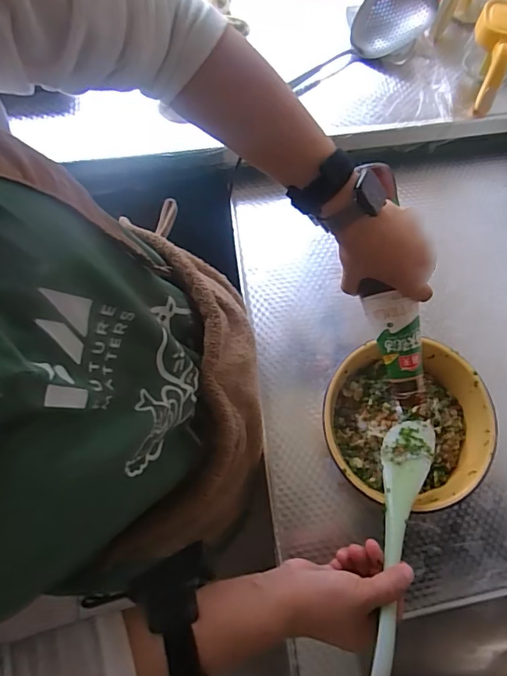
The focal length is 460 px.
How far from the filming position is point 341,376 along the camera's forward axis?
1.859 feet

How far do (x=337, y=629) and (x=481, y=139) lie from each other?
779 mm

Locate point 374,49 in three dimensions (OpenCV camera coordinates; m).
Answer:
(0.215, -0.490, 0.717)

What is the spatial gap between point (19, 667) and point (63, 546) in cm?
11.5

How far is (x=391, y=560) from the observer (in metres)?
0.422

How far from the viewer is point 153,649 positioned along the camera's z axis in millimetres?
365

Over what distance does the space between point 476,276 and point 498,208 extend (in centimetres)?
15.2

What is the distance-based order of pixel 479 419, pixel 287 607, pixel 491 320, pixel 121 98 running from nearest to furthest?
pixel 287 607 < pixel 479 419 < pixel 491 320 < pixel 121 98

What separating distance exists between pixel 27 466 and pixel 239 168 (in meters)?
0.623

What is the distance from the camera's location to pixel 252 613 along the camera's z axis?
0.383 metres

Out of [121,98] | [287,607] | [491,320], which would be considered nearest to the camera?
[287,607]

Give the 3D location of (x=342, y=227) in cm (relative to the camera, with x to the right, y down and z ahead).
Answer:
(9.0, -10.6, 41.3)

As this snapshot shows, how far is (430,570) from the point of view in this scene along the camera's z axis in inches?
22.47

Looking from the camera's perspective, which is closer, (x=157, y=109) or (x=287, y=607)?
(x=287, y=607)

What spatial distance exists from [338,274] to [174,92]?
1.359ft

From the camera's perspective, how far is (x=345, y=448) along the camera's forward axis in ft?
1.852

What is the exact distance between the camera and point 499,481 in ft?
1.951

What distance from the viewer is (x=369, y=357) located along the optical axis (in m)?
0.586

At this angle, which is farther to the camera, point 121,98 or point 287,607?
point 121,98

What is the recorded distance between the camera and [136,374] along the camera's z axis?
34.2cm

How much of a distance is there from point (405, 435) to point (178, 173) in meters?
0.544

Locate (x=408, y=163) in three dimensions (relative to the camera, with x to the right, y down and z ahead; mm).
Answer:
(285, -314, 759)

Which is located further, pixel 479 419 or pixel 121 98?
pixel 121 98
